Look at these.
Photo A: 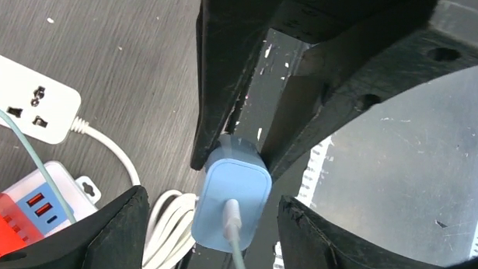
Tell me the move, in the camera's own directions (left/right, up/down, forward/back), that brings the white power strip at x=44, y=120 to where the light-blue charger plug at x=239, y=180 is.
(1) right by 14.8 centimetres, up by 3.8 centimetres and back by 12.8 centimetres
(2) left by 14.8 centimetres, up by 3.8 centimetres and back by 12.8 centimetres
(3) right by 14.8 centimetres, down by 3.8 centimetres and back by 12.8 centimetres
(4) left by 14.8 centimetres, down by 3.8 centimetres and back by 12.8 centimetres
3

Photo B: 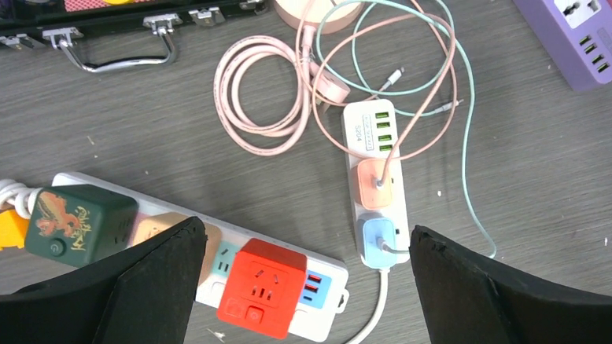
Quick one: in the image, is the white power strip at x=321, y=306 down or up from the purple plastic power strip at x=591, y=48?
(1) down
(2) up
1

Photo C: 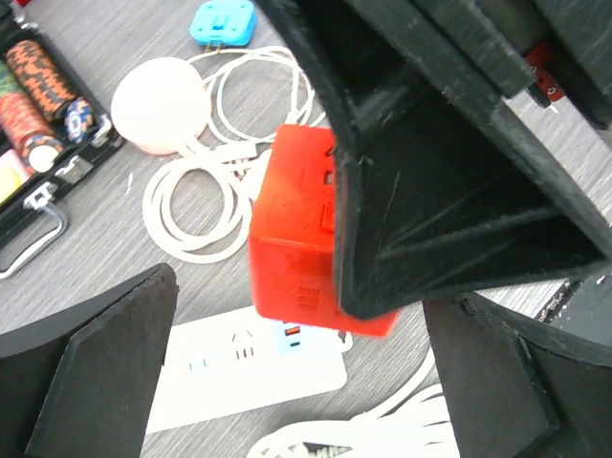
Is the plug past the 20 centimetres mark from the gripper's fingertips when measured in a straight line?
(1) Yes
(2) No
1

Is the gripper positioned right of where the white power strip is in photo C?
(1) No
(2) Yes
2

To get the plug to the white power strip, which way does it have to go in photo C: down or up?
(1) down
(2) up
1

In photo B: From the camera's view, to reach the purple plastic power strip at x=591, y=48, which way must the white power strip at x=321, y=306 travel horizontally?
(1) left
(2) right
2

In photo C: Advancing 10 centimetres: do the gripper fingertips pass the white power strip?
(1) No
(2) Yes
2

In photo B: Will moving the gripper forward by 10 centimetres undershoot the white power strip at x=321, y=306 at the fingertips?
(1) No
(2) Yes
1

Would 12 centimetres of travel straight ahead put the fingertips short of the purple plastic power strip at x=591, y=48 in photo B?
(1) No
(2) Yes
2

